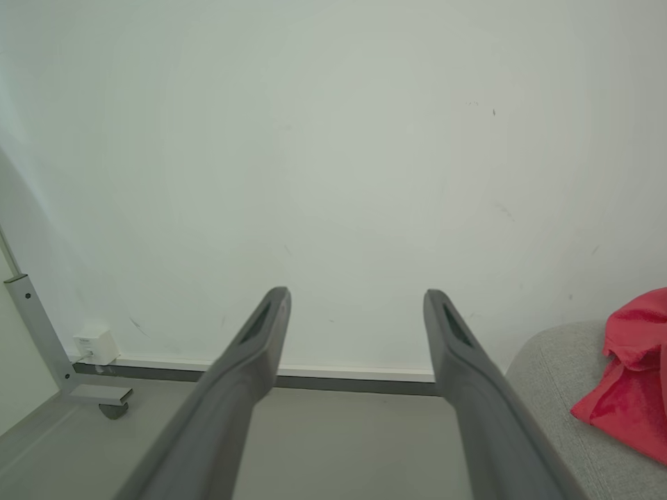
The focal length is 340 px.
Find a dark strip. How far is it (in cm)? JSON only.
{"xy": [131, 372], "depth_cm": 94.6}
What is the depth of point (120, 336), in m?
0.918
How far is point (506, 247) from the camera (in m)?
0.617
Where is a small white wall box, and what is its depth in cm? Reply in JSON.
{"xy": [94, 341], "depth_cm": 88.3}
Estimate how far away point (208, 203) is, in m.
0.705
